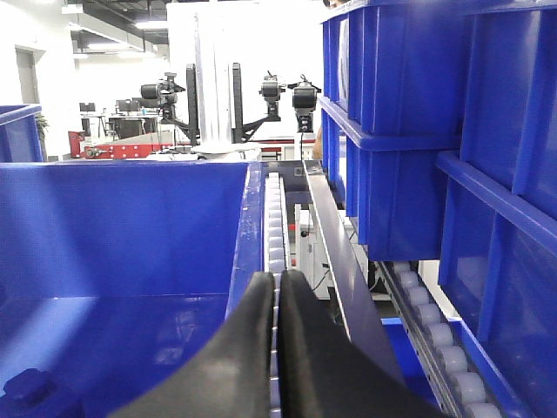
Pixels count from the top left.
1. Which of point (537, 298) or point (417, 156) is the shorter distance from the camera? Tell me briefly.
Going with point (537, 298).
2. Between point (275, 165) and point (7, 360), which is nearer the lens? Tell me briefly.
Should be point (7, 360).
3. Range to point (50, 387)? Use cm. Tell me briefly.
Roughly 29.4 centimeters from the viewpoint.
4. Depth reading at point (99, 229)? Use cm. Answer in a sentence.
Its depth is about 49.1 centimeters.
